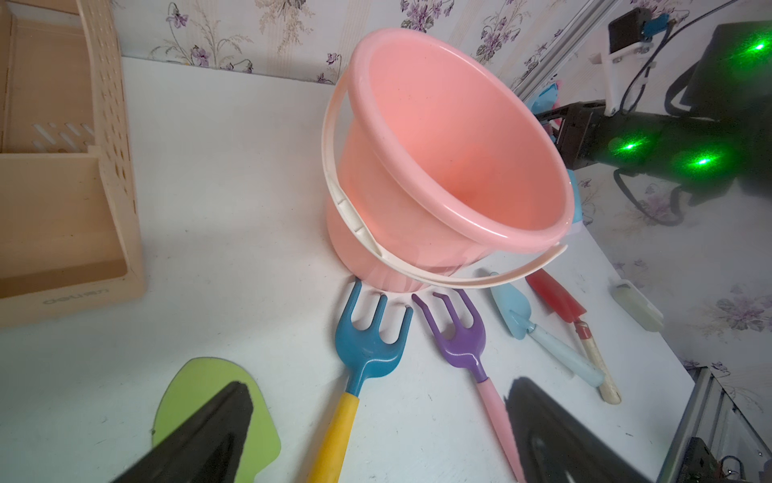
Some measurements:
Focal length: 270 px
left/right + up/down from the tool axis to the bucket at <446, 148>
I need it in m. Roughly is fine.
right 0.08, then up 0.03
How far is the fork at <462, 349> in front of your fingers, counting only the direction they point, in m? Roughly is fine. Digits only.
0.16
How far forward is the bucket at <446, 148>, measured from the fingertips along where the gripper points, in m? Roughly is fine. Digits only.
0.28
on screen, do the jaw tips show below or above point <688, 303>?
below
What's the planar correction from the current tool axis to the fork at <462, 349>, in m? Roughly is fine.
right 0.09, then down 0.16
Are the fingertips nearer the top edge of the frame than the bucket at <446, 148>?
no
